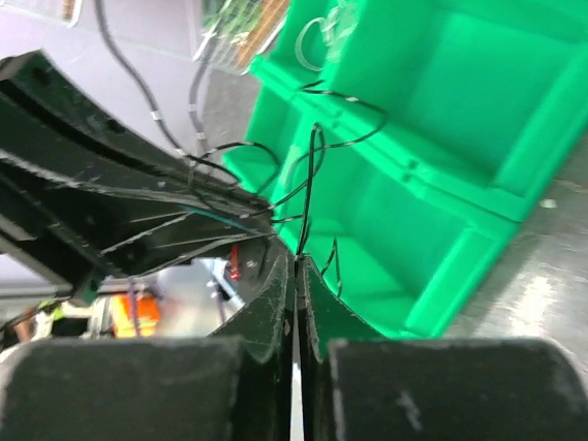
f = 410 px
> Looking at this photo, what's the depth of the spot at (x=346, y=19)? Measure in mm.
roughly 320mm
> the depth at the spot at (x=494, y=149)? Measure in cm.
roughly 29.3cm
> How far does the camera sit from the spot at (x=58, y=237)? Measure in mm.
roughly 185mm
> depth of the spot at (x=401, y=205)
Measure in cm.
roughly 36.2cm
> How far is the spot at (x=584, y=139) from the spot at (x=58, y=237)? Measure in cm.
roughly 30.4cm
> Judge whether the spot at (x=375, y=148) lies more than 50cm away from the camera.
no
